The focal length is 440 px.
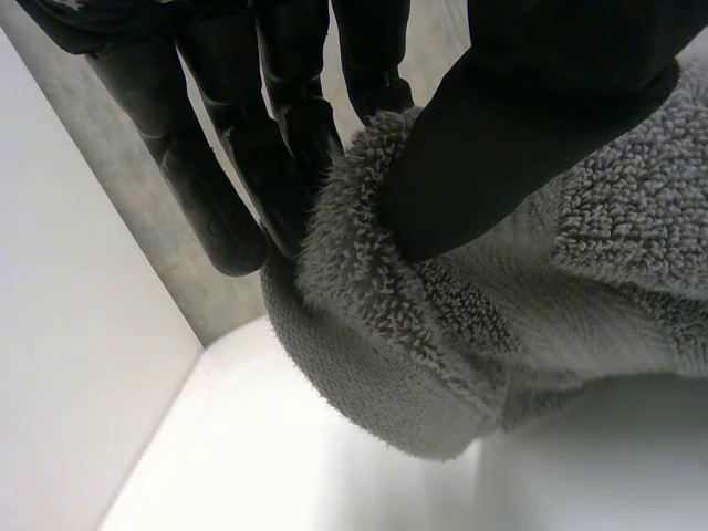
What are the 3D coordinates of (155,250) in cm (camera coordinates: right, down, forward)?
(-31.0, -2.9, 67.2)

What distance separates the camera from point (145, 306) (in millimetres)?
600

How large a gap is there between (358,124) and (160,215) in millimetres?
329

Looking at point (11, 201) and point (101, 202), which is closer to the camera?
point (11, 201)

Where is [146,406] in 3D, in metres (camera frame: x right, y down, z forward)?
(-0.243, 0.161, 0.504)

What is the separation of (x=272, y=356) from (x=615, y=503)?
40.1 cm

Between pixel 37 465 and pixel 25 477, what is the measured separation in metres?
0.013

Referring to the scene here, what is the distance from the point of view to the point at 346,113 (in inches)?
24.89

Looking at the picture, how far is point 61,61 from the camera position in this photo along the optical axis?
0.594m

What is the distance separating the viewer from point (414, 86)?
2.054 feet

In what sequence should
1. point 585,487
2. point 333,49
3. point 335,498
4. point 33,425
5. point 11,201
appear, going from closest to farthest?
point 585,487 < point 335,498 < point 33,425 < point 11,201 < point 333,49

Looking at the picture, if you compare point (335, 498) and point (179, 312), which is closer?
point (335, 498)

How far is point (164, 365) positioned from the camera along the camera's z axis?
0.577 metres

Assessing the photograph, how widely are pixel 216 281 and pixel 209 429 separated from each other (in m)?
0.307

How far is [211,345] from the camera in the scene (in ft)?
2.268

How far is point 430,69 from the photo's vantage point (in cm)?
62.2

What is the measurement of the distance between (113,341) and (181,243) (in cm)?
20.8

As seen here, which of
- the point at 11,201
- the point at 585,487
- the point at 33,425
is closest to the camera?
the point at 585,487

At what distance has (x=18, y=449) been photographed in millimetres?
344

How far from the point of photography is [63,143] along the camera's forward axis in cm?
59.4

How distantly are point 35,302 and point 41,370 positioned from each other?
0.236 ft

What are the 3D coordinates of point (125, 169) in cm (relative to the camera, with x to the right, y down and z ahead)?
(-33.9, -14.7, 63.8)

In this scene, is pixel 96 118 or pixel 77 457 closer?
pixel 77 457
